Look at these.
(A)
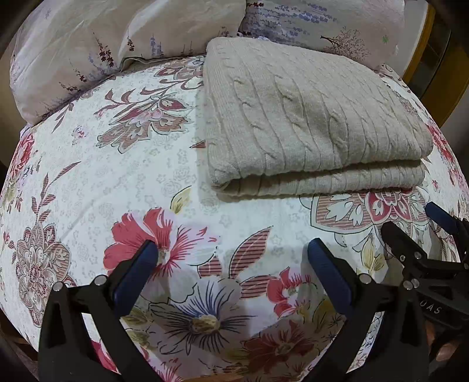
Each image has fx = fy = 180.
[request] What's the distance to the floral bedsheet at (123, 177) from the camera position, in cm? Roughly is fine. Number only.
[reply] 11
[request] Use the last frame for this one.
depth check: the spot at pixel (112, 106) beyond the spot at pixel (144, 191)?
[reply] yes
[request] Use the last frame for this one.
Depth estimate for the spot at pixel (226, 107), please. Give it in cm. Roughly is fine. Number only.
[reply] 9
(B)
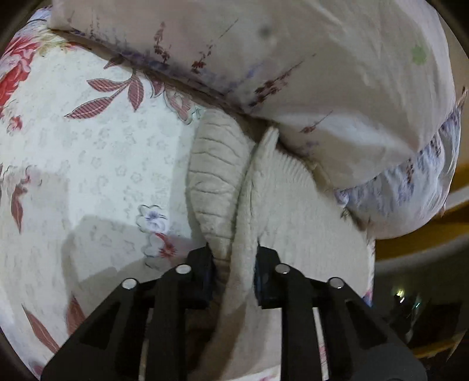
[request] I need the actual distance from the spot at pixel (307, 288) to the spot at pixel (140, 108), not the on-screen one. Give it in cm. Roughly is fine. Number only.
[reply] 14
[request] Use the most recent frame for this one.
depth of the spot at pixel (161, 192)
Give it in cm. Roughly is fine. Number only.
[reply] 10
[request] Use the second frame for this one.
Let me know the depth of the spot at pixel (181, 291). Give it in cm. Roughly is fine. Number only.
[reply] 7
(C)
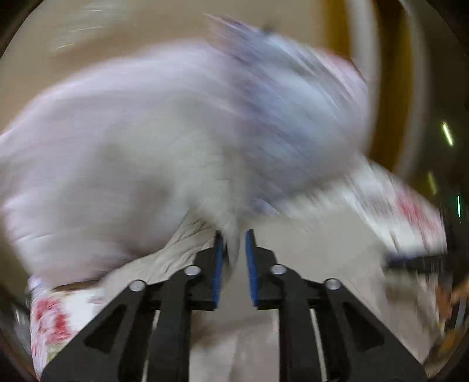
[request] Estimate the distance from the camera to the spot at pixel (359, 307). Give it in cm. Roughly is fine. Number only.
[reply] 5
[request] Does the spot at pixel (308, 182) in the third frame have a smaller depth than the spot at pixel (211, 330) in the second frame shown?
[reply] no
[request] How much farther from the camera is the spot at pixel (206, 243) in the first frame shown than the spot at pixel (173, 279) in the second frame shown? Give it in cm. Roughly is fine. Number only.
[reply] 3
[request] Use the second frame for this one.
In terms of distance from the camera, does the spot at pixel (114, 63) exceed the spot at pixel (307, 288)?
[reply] yes
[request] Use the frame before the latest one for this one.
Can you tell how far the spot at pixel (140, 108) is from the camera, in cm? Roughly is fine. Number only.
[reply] 10
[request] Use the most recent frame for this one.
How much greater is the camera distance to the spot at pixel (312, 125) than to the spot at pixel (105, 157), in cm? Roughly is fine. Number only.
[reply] 15
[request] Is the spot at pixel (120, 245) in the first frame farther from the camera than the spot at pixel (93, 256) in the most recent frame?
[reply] no
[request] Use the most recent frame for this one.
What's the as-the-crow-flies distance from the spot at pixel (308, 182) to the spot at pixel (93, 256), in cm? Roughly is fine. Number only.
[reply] 45
